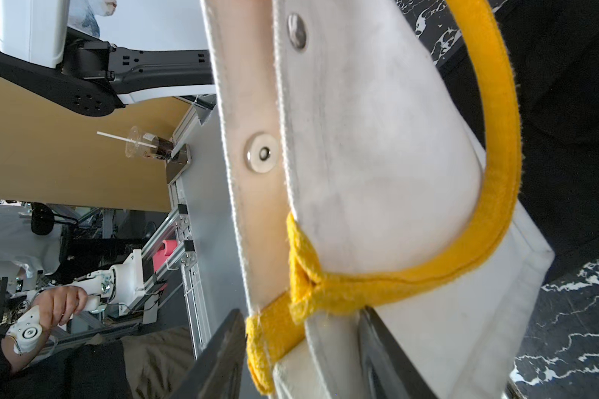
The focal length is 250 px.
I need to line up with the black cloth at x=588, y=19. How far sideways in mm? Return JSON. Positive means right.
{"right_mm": 300}

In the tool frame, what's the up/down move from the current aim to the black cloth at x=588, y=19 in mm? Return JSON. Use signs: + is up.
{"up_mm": 107}

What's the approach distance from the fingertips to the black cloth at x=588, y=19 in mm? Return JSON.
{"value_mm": 248}

